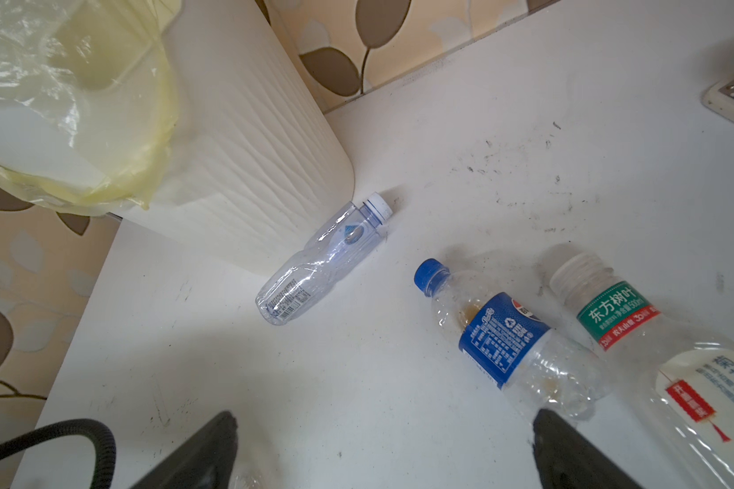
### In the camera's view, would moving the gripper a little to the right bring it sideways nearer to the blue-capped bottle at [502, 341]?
yes

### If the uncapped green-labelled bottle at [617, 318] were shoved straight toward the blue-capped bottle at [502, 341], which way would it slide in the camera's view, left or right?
left

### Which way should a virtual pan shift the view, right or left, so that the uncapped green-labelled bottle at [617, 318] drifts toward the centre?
right

